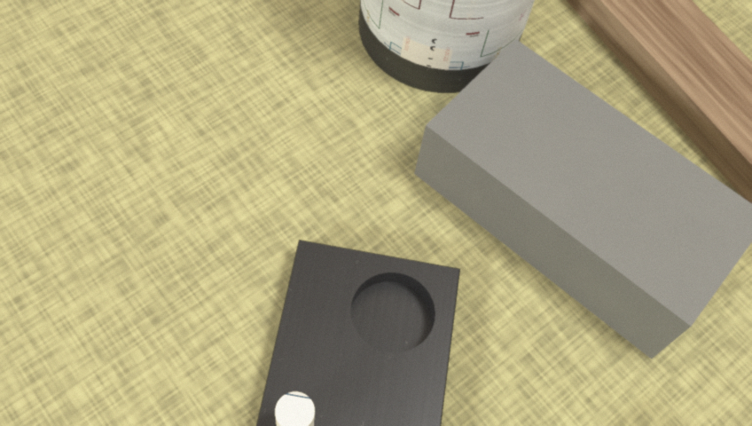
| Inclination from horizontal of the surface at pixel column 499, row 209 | 90 deg |
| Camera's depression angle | 62 deg |
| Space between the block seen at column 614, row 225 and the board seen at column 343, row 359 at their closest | 2.3 centimetres |
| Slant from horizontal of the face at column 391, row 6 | 90 deg |
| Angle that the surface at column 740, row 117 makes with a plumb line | 90 deg |
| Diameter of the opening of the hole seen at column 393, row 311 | 2.7 centimetres |
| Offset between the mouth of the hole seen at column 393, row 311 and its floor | 0.8 centimetres |
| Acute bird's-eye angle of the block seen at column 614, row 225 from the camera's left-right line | 41 deg |
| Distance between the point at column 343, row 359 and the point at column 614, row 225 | 9.5 centimetres |
